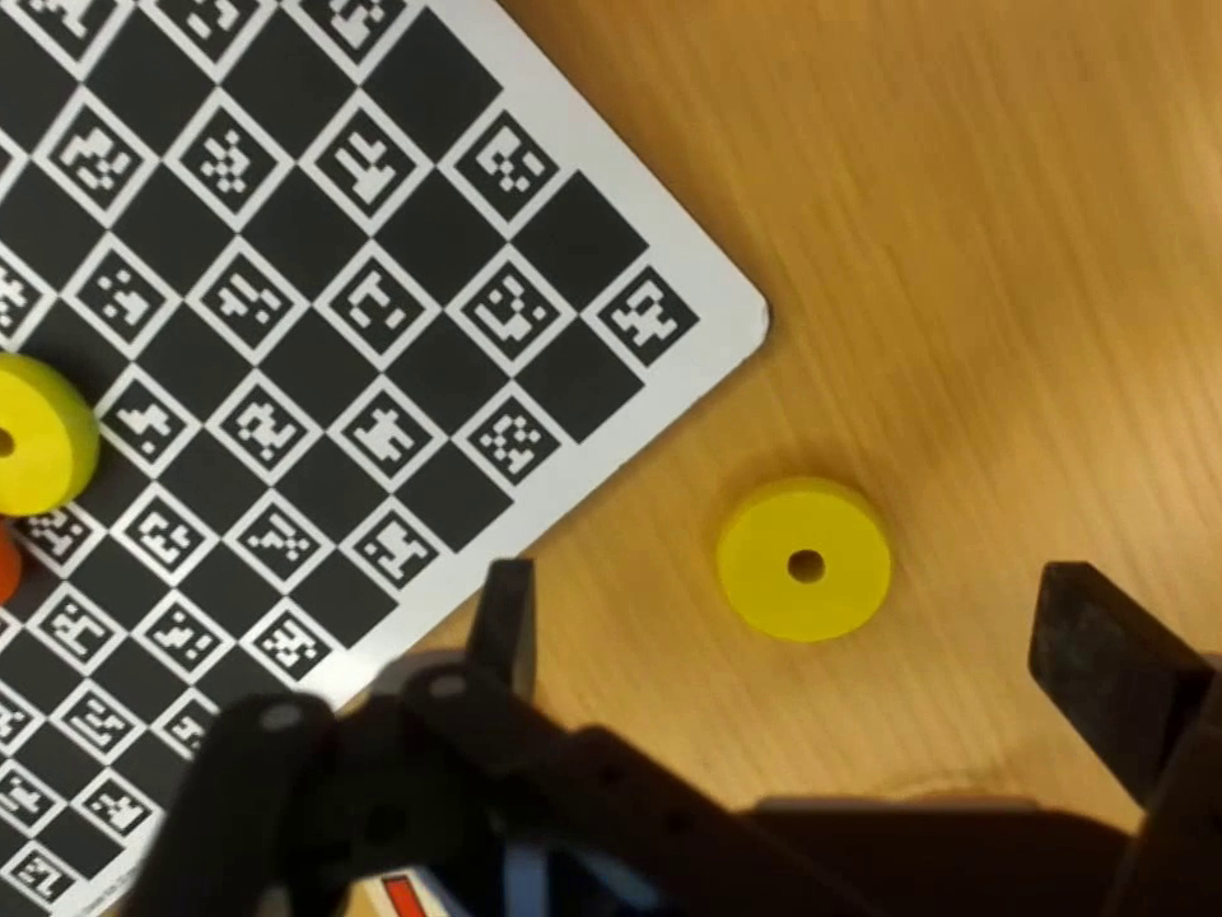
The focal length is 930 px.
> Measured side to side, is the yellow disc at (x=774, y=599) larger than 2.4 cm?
yes
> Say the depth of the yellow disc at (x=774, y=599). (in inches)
~7.9 in
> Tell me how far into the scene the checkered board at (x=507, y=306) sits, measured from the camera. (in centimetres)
~18.9 cm
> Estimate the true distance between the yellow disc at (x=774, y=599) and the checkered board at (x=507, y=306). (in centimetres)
~8.3 cm
